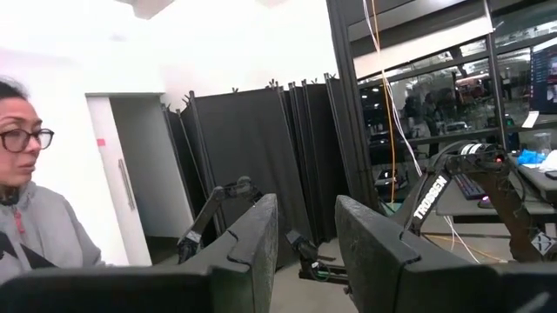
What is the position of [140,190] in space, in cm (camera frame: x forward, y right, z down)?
(346.0, -176.8, 42.0)

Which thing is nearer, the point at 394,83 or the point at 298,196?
the point at 298,196

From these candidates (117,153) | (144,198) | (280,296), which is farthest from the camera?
(144,198)

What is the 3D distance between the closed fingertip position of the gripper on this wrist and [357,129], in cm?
69.3

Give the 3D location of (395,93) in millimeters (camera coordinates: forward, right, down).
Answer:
(3534, 1401, -796)

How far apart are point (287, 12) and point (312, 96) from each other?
1.064m

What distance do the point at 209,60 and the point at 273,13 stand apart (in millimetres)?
959

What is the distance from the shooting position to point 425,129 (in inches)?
137.70

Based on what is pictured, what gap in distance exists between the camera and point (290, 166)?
9.427ft

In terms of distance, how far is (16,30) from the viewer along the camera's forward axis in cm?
241.8

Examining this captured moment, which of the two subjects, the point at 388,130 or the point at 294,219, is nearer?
the point at 294,219

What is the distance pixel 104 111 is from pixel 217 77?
1.255m

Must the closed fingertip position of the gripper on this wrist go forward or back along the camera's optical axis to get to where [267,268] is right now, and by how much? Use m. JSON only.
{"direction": "back", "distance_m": 0.031}

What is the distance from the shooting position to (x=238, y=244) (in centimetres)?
6.7

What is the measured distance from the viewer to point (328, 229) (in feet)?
10.149

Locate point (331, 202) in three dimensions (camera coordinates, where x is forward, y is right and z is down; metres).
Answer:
(3.116, 0.520, 0.501)

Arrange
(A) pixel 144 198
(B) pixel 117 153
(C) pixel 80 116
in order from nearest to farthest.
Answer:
(C) pixel 80 116
(B) pixel 117 153
(A) pixel 144 198

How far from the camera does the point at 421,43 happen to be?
3266mm

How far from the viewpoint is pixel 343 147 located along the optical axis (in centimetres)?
297.9

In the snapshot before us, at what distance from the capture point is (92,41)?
2860 millimetres

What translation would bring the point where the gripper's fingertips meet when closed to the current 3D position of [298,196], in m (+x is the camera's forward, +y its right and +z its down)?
(2.815, 0.144, 0.397)

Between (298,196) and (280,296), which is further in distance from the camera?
(298,196)

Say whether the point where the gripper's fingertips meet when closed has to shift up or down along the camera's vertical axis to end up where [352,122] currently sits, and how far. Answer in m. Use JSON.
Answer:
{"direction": "up", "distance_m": 0.113}

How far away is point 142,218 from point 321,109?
257.0 cm

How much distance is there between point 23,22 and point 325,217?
335.8 centimetres

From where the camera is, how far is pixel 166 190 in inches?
132.59
